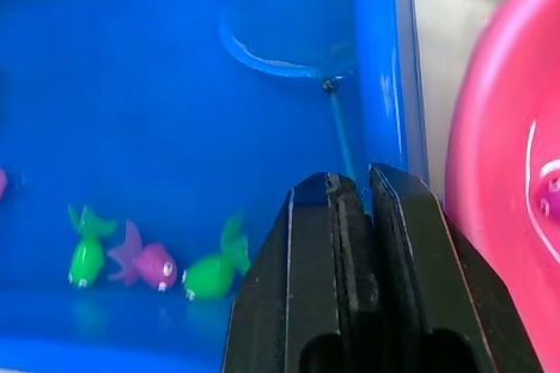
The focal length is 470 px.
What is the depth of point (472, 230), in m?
0.09
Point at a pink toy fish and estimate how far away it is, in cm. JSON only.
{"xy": [148, 263], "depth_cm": 19.2}
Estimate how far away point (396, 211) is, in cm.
7.1
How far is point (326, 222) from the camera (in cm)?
6.8
